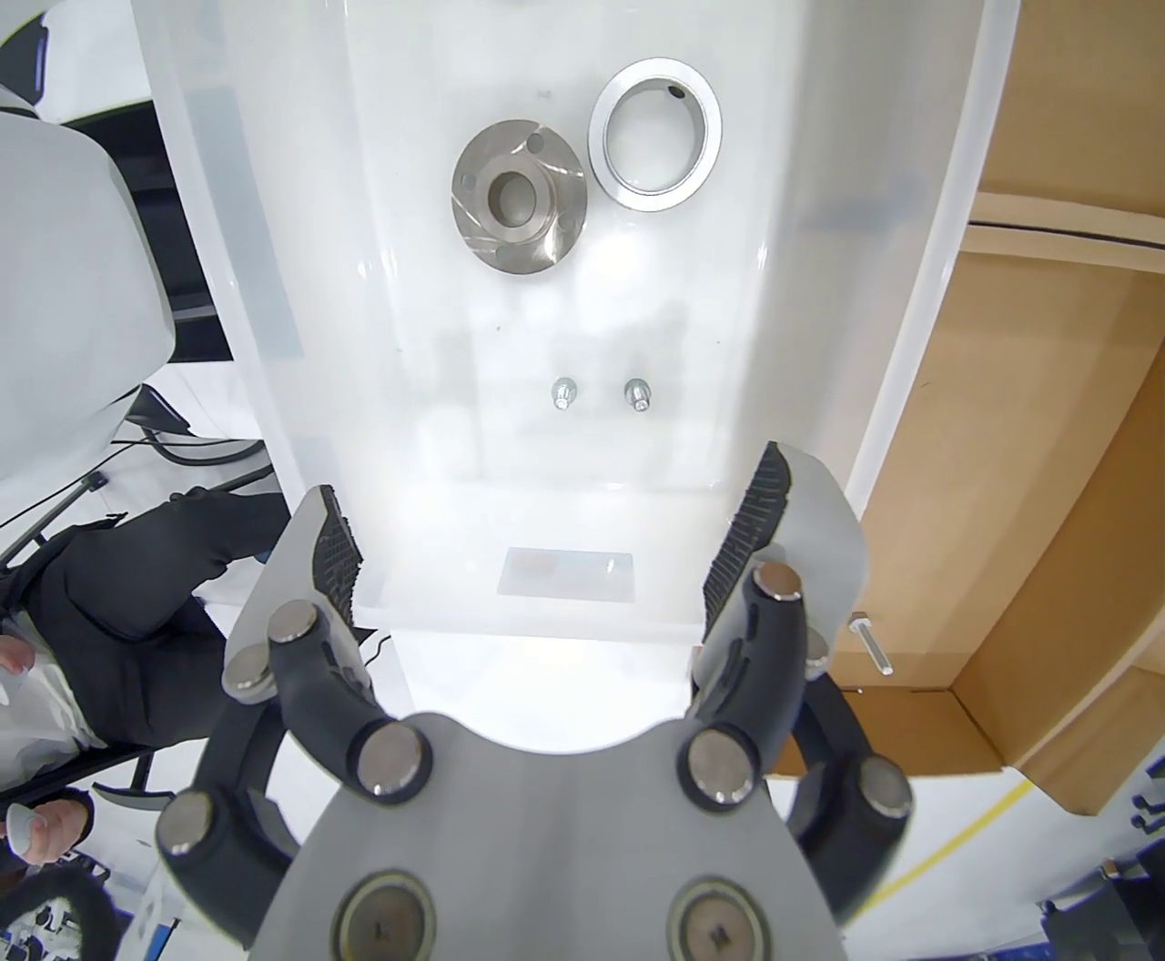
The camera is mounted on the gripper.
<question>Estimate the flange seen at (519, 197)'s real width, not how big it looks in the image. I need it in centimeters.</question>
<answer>5.4 centimeters</answer>
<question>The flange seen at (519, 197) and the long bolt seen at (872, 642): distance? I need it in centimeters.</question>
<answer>32.7 centimeters</answer>
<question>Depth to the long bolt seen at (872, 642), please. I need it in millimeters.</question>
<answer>272 millimeters</answer>
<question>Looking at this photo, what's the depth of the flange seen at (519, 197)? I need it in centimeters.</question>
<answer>16.7 centimeters</answer>
